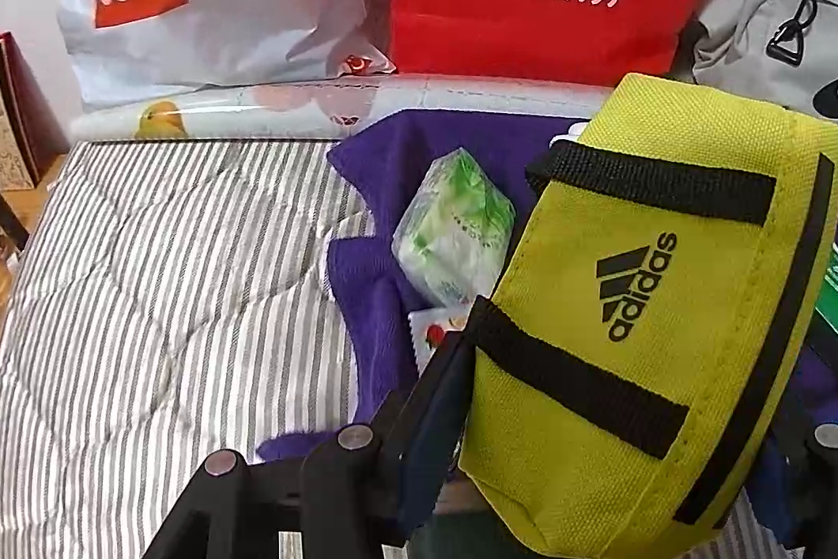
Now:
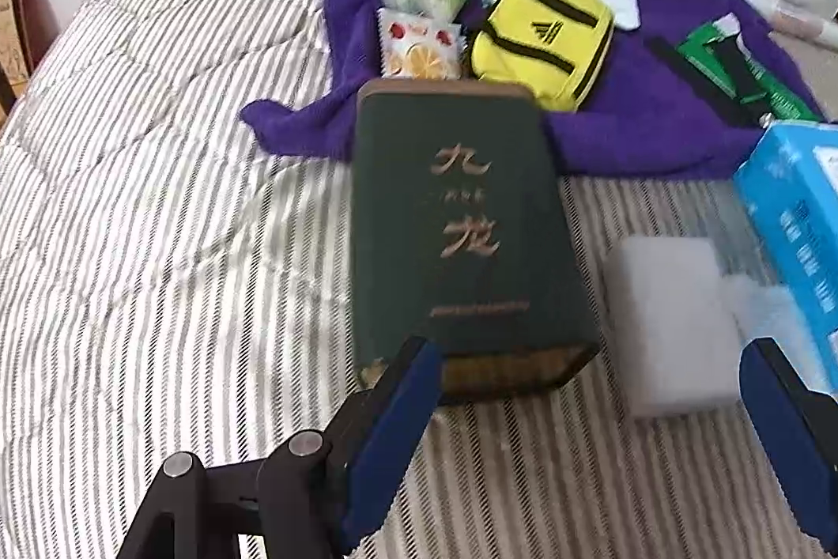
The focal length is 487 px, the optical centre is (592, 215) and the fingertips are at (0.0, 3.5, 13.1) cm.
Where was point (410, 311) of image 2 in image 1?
out of view
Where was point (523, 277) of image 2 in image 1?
out of view
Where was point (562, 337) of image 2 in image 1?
out of view
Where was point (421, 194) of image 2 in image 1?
out of view
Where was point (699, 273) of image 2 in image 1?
out of view
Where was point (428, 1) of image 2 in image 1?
[466, 267]
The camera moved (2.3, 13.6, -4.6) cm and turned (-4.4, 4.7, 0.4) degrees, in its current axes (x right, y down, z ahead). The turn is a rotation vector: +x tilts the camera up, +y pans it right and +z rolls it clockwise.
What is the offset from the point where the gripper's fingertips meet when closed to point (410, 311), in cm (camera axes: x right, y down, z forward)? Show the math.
Same point in image 1: out of view, so can't triangulate
Estimated depth ≈ 13.3 cm
Right of the camera ≈ -5.3 cm
Down from the camera ≈ 2.8 cm
From the fingertips = (right, down, depth) - fingertips = (-5.3, 2.8, 13.3) - (0.0, 3.5, 13.1) = (-5.3, -0.7, 0.2) cm
If I closed now, would that point be between the fingertips? no
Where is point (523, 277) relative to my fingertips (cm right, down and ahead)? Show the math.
Same point in image 1: out of view, so can't triangulate
Estimated depth ≈ 15.3 cm
Right of the camera = (x - centre x) × depth / focal length = (523 - 592) × 15.3 / 487 = -2.2 cm
Down from the camera = (y - centre y) × depth / focal length = (277 - 215) × 15.3 / 487 = 1.9 cm
From the fingertips = (right, down, depth) - fingertips = (-2.2, 1.9, 15.3) - (0.0, 3.5, 13.1) = (-2.2, -1.6, 2.2) cm
If I closed now, would that point be between the fingertips? no
